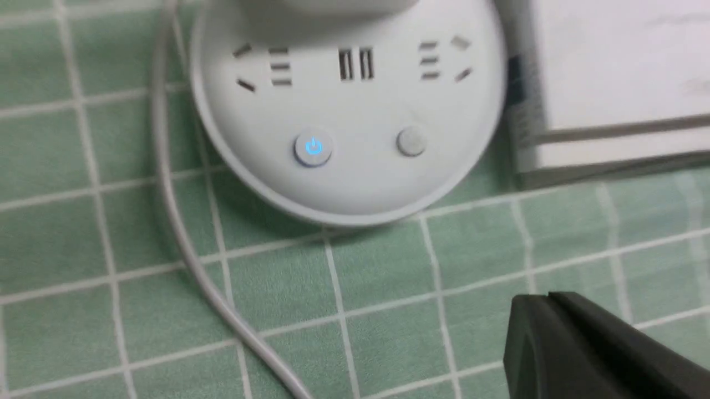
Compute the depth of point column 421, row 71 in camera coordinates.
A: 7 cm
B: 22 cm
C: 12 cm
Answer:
B
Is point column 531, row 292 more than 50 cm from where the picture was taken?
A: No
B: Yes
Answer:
A
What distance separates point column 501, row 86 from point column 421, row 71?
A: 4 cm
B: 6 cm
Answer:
A
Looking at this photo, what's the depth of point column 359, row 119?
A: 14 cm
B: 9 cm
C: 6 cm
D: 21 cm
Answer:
D
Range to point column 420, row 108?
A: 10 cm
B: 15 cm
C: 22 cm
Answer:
C
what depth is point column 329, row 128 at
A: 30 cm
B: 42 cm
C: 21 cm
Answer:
C
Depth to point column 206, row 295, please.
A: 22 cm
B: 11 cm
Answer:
A
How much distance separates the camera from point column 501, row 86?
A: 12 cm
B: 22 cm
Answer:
B
